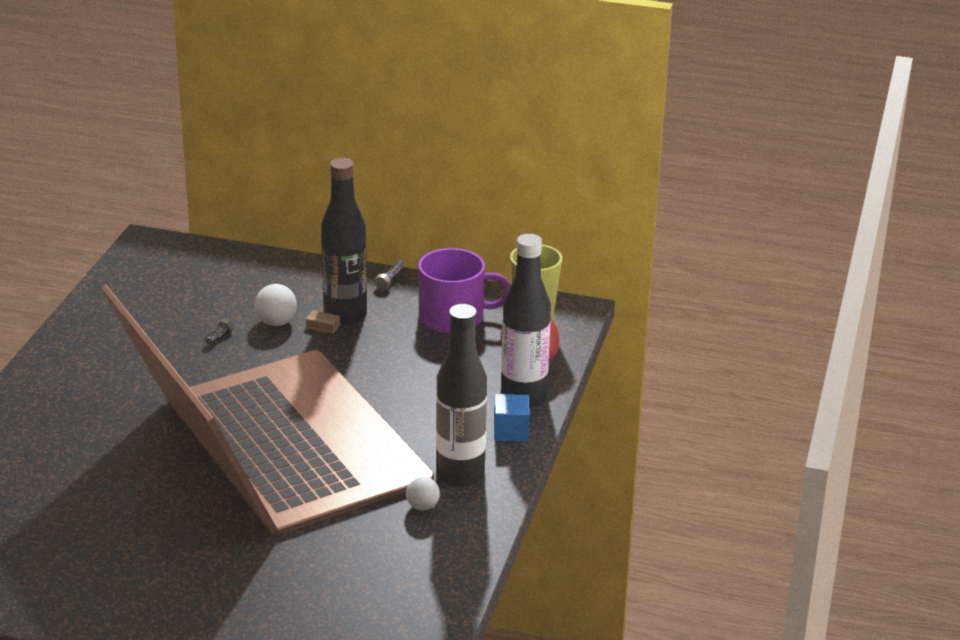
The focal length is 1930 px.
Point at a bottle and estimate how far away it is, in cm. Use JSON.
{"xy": [526, 327], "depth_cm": 240.4}
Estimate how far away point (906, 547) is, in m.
3.594
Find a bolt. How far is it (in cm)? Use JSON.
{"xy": [222, 329], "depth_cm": 258.9}
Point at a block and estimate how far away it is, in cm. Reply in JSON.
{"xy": [511, 418], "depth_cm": 238.8}
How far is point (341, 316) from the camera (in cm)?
262.4
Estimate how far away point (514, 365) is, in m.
2.439
